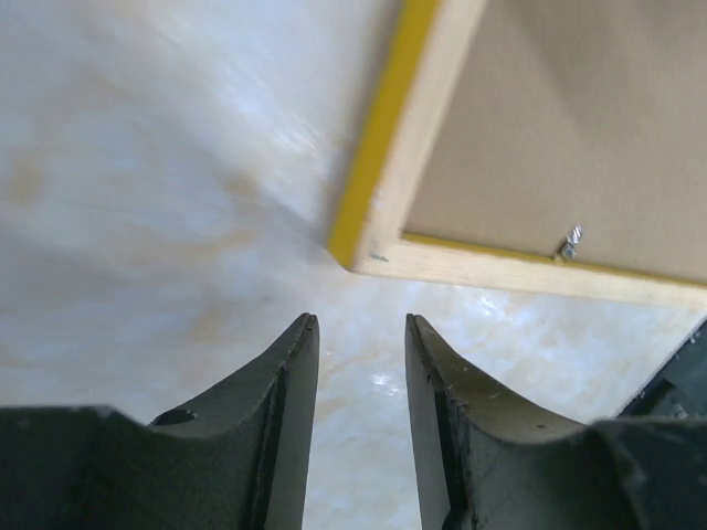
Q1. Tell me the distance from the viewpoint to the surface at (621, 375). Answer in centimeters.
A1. 33.3 cm from the camera.

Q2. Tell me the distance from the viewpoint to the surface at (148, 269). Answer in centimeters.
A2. 15.6 cm from the camera.

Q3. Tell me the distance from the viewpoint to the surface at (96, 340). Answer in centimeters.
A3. 15.9 cm from the camera.

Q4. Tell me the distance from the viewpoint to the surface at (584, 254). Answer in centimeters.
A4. 23.3 cm from the camera.

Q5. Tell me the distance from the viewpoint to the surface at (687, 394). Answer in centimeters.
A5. 38.8 cm from the camera.

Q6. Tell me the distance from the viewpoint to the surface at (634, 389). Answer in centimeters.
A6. 35.1 cm from the camera.

